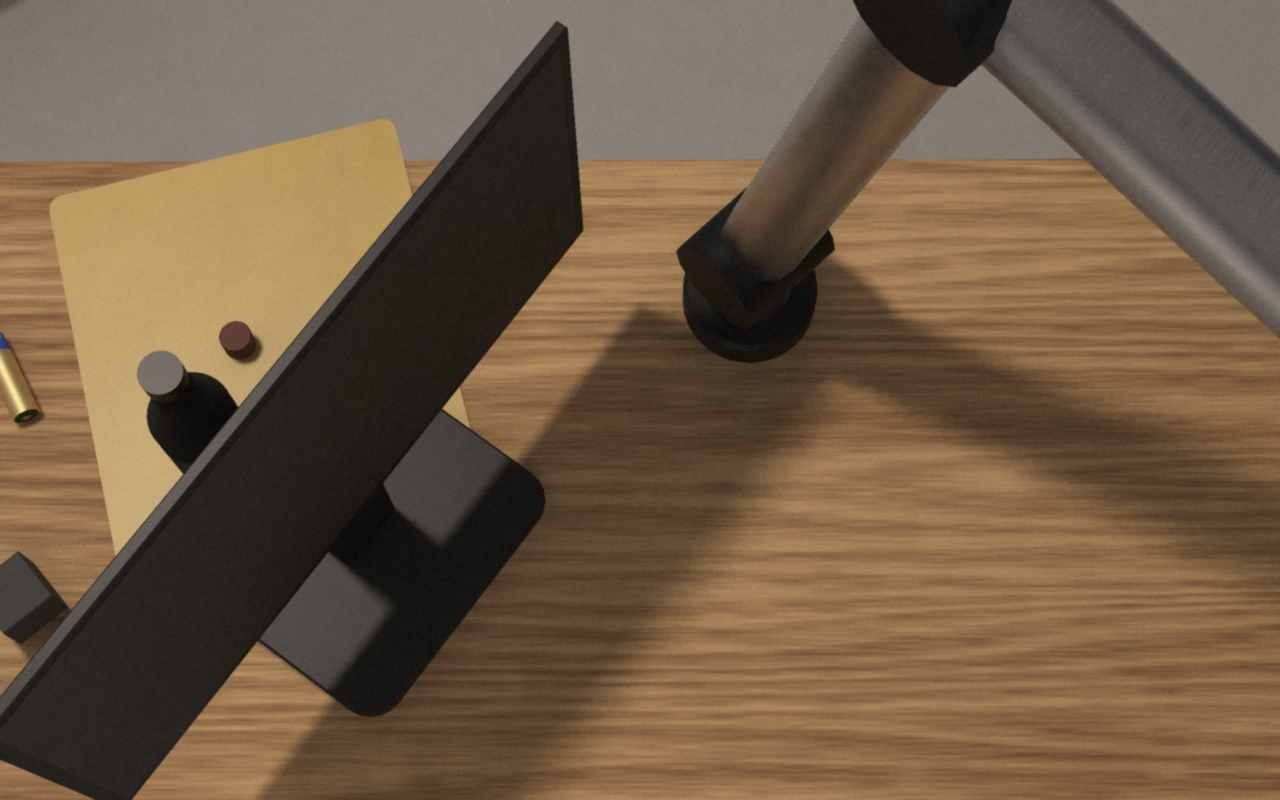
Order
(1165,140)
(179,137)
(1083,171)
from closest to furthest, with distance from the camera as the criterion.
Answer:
(1165,140) → (1083,171) → (179,137)

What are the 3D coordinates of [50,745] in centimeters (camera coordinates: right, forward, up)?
(-33.2, 116.6, -19.4)

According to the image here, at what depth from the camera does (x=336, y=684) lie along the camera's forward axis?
1.508 m

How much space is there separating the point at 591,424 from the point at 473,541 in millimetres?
128

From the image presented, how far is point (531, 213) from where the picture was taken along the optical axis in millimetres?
1350

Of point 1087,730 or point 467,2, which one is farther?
point 467,2

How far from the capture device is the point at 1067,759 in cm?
150.2

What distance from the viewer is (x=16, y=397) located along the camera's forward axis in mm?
1563

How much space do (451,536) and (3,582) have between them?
324 millimetres

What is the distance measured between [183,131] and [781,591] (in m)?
1.338

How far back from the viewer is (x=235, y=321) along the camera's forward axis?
1578mm

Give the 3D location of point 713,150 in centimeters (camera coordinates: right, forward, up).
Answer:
(9.1, 258.1, 31.1)

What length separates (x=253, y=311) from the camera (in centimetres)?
160.2

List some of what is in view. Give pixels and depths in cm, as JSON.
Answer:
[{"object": "block", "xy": [26, 599], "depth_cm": 149.5}, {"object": "cylinder", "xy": [237, 340], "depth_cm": 157.3}]

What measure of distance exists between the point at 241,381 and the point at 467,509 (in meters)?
0.204

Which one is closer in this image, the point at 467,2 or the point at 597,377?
the point at 597,377

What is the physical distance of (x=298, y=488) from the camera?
1275 millimetres

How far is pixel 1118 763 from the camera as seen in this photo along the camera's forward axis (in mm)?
1501
